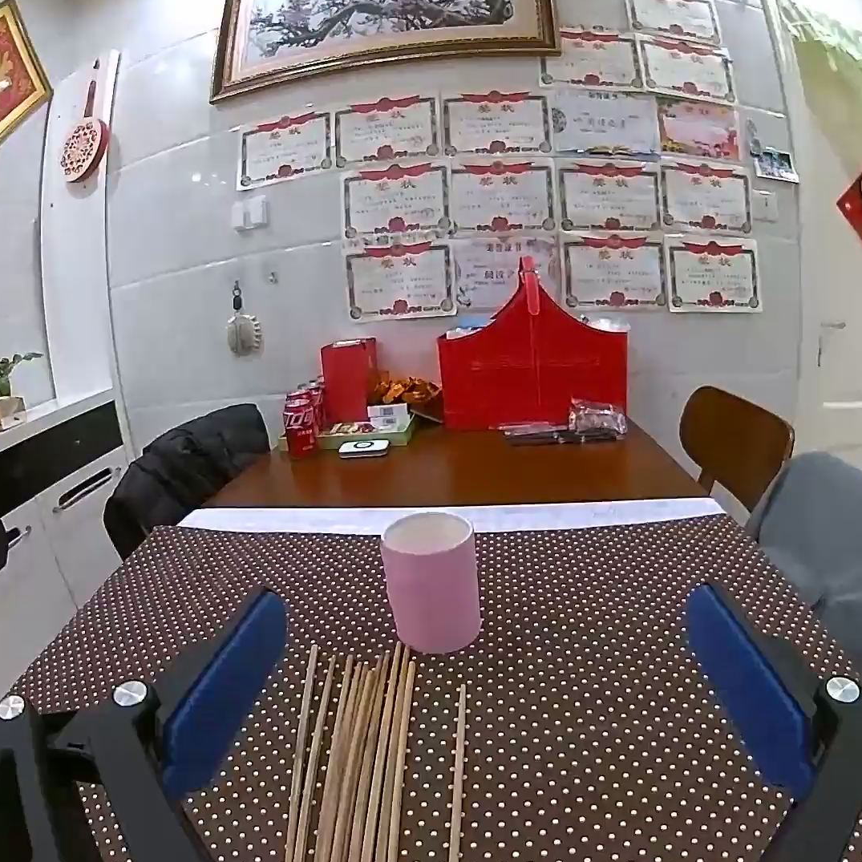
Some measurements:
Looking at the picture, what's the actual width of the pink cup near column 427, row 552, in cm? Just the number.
7.9
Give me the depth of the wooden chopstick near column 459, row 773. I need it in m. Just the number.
0.294
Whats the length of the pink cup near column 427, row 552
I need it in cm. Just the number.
13.1
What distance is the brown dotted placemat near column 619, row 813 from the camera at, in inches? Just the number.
9.8
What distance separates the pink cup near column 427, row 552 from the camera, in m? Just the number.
0.388
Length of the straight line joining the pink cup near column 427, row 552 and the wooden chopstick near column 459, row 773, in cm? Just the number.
17.5
